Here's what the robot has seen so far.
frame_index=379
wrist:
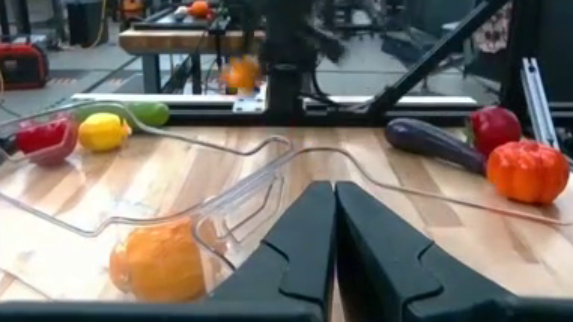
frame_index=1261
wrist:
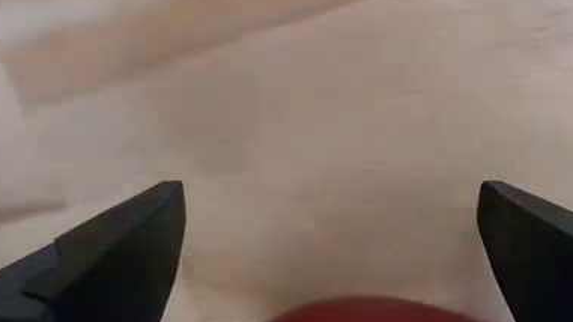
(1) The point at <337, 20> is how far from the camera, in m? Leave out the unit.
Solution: 0.111
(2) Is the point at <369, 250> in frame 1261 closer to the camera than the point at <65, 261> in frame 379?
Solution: yep
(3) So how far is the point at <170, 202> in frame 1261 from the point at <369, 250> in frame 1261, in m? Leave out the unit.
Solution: 0.062
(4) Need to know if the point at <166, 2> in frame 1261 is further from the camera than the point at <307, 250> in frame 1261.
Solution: nope
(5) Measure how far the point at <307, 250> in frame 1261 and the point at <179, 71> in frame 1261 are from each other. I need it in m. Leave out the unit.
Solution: 0.060
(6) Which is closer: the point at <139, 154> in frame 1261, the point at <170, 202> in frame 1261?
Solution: point at <170, 202> in frame 1261
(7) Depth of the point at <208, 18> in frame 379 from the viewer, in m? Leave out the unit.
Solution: 1.893
